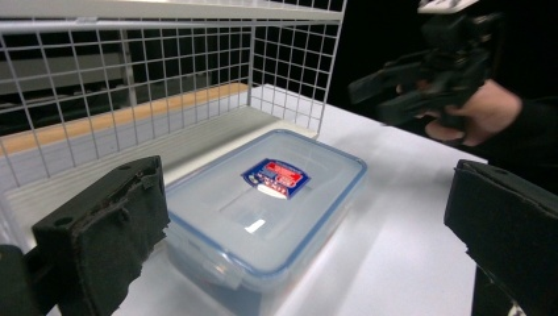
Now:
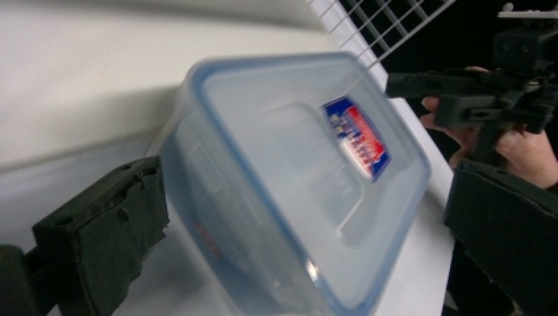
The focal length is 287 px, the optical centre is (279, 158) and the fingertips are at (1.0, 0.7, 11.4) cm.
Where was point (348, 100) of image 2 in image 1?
[266, 160]
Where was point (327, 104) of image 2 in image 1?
[244, 172]
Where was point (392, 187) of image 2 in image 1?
[315, 194]
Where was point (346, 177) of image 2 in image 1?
[261, 204]
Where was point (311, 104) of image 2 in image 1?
[234, 176]
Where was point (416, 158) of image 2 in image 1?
[347, 165]
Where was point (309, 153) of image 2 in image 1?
[233, 204]
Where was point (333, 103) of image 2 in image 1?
[251, 169]
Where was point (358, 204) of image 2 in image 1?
[273, 215]
